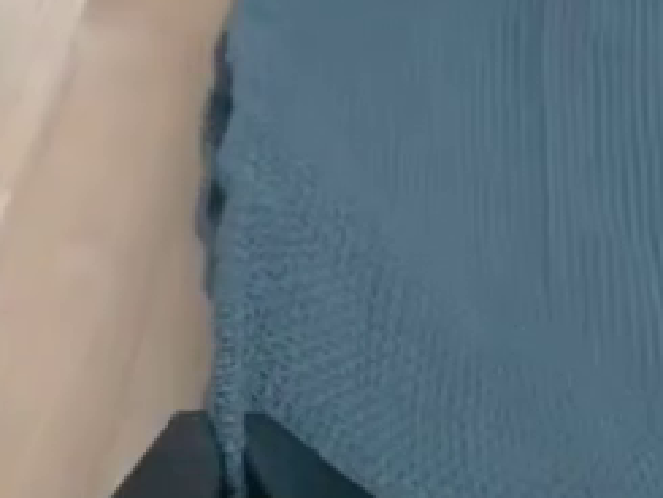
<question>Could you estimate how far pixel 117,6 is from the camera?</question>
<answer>~28 centimetres</answer>
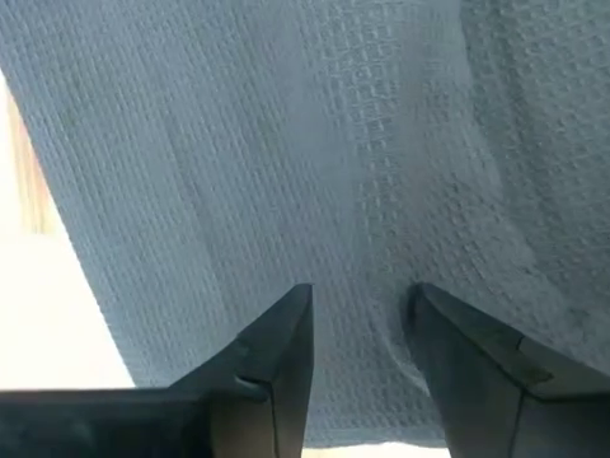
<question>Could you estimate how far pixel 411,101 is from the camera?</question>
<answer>~12 centimetres</answer>
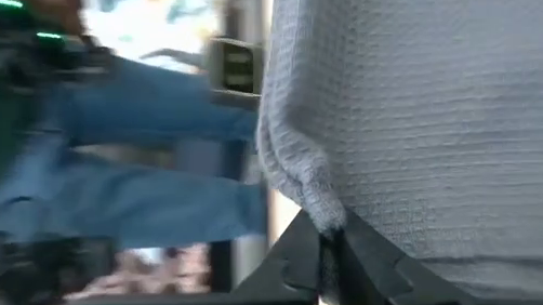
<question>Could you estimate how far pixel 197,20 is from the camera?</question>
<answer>~207 centimetres</answer>
